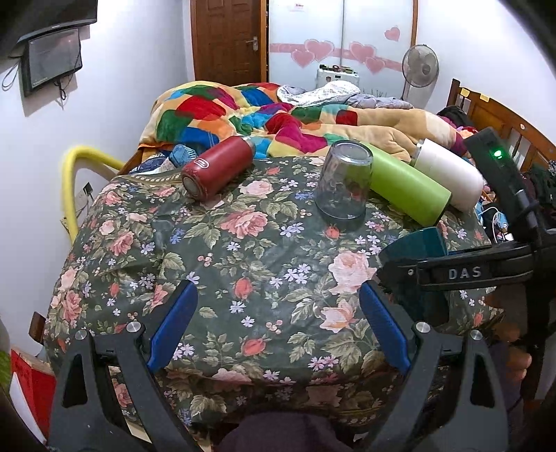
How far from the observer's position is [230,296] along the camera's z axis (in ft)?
0.654

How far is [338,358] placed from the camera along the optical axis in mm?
156

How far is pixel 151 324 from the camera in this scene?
70 mm

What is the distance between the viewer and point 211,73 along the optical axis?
2.047m

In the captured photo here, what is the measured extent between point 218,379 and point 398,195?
294 mm

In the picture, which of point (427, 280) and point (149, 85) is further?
point (149, 85)

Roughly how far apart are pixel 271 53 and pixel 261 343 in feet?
7.076

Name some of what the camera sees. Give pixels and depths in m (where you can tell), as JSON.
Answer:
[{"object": "yellow hose", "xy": [70, 180]}, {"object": "floral-clothed table", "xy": [243, 243], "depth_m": 0.243}, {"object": "green bottle", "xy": [407, 183], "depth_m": 0.240}, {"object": "white bottle", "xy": [448, 173], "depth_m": 0.245}, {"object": "colourful quilt", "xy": [243, 111], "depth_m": 0.777}, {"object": "red bottle", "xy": [217, 169], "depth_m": 0.273}]

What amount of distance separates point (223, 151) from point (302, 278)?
0.665 feet

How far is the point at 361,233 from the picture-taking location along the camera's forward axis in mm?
249

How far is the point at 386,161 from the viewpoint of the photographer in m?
0.261

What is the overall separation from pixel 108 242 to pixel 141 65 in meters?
1.771

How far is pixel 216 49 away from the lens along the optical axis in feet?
5.971

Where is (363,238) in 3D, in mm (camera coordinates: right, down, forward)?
(102, 17, 244)

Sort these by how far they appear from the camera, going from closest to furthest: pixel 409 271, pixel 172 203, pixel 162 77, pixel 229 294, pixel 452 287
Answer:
pixel 452 287
pixel 409 271
pixel 229 294
pixel 172 203
pixel 162 77

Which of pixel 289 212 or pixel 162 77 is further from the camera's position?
pixel 162 77

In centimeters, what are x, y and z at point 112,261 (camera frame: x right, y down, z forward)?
(-25.9, 5.9, 25.7)

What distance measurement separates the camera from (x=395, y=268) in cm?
15.1
